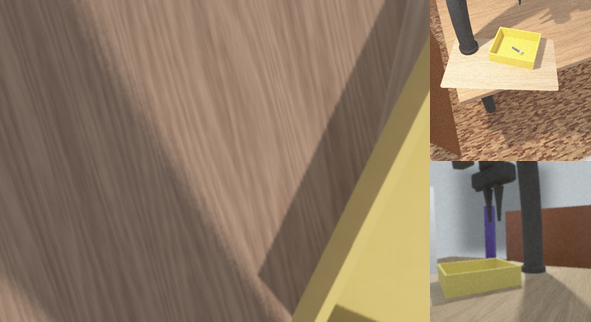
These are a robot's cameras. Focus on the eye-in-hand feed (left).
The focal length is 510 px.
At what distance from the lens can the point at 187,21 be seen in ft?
0.89

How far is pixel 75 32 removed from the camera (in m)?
0.28

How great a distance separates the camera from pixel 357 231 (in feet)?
0.76

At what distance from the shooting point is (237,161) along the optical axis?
284 mm

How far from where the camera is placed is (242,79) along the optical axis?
27.2 centimetres

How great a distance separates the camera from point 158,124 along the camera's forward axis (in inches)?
11.32

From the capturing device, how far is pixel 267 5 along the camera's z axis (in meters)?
0.26

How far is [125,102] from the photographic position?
0.944ft

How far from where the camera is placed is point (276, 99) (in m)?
0.27
